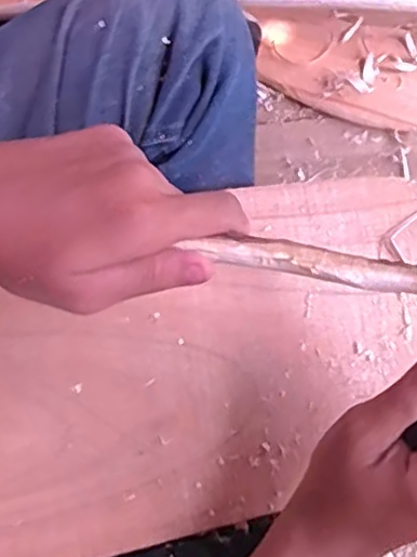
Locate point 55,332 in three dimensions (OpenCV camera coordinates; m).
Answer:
(-0.090, 0.029, 0.428)

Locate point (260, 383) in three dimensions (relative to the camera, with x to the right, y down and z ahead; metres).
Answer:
(0.035, 0.064, 0.445)

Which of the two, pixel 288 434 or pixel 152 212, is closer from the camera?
pixel 152 212

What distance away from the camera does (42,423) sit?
1.403ft

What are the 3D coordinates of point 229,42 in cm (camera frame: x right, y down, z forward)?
(1.4, -15.9, 43.5)

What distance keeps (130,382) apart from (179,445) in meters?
0.05

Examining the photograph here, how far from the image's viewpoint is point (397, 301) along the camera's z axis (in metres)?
0.46

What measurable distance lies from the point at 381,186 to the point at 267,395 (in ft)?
0.53

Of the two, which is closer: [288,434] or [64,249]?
[64,249]

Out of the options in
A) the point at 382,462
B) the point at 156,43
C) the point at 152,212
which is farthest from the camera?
the point at 156,43

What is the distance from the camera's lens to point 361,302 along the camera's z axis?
45.7cm

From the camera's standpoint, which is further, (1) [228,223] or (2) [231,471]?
(2) [231,471]

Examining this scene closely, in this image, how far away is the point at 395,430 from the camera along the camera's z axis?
335 millimetres

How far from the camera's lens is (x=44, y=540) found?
42.6 centimetres

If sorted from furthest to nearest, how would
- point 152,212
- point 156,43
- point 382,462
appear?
1. point 156,43
2. point 382,462
3. point 152,212

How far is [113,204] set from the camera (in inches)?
11.57

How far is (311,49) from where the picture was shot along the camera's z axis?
62.6cm

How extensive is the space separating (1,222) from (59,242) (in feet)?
0.09

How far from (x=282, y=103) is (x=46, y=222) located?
0.39m

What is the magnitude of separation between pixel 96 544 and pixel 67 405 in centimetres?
7.9

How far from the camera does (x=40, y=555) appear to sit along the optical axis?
426mm

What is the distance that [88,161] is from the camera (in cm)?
30.7

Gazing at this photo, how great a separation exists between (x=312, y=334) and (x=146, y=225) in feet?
0.64
